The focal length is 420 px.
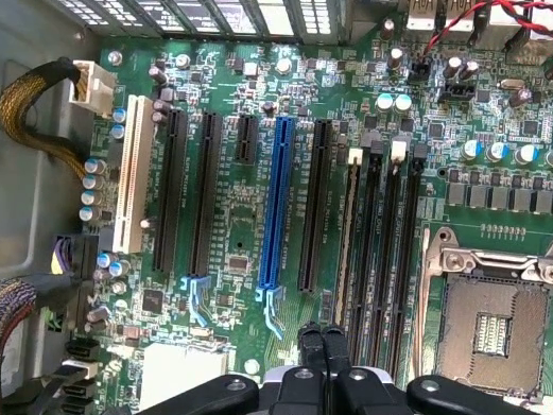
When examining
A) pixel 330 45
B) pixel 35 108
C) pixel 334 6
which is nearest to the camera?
pixel 334 6

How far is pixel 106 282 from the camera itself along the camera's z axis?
24.2 cm

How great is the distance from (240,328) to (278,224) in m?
0.06

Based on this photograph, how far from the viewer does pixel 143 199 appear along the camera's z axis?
23.6 centimetres

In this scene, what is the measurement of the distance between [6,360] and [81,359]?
0.126 ft

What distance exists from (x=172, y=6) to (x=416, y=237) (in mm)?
167

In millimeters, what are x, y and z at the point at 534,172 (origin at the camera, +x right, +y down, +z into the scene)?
(129, -18, 204)

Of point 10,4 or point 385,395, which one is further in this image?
point 10,4

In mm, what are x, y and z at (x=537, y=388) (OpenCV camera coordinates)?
(129, 89, 197)

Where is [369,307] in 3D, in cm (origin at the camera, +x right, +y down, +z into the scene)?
(4.8, 5.1, 21.2)

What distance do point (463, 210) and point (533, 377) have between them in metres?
0.09

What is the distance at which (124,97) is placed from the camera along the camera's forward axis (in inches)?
9.62

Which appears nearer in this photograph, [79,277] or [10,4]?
[10,4]

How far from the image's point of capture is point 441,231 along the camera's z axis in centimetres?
21.0

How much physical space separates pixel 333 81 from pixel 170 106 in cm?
9.2

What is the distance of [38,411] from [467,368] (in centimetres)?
21.4

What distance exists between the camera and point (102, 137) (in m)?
0.25

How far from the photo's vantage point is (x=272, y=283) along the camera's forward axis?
0.22 metres

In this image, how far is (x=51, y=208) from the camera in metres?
0.23

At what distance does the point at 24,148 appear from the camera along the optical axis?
0.21 meters

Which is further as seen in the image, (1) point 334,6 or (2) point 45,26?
(2) point 45,26

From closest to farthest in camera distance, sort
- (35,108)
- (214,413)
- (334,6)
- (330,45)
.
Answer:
(214,413) → (334,6) → (35,108) → (330,45)

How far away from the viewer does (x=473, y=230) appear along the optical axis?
20.8 centimetres
